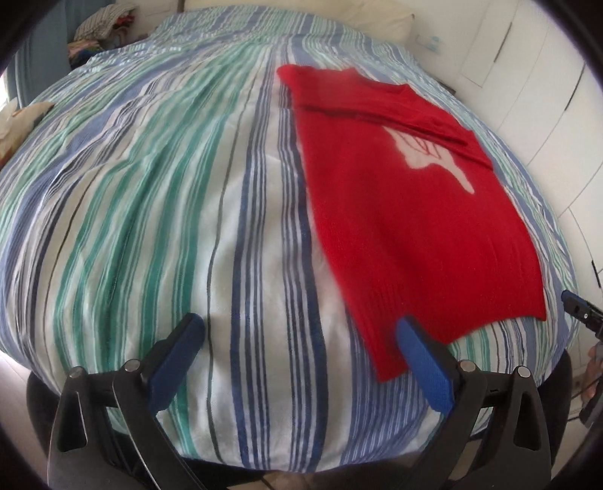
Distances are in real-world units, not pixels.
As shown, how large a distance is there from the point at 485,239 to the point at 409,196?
0.309 ft

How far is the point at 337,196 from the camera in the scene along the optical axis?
0.159 m

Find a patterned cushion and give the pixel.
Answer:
(23, 113)

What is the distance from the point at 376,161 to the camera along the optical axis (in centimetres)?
19.7

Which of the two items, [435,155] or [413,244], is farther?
[435,155]

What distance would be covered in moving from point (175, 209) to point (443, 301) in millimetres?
181

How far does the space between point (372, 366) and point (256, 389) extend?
59 mm

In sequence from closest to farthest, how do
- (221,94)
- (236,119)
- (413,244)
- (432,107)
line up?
1. (413,244)
2. (236,119)
3. (221,94)
4. (432,107)

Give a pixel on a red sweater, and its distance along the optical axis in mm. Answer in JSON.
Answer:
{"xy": [407, 211], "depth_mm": 166}

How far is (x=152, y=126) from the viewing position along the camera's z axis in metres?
0.174

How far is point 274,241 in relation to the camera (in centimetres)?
13.0

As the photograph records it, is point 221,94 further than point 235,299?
Yes

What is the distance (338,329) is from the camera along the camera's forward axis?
11.1 cm

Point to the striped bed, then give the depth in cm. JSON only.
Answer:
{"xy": [158, 195], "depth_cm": 12.9}

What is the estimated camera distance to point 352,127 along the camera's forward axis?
9.16 inches

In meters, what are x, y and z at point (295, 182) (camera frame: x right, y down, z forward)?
(-0.002, -0.048, 0.160)

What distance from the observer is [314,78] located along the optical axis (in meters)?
0.295

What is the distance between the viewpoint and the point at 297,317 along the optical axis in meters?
0.110

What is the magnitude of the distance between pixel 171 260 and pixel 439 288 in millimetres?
166

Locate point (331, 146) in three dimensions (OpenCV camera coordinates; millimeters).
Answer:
(30, -95, 198)
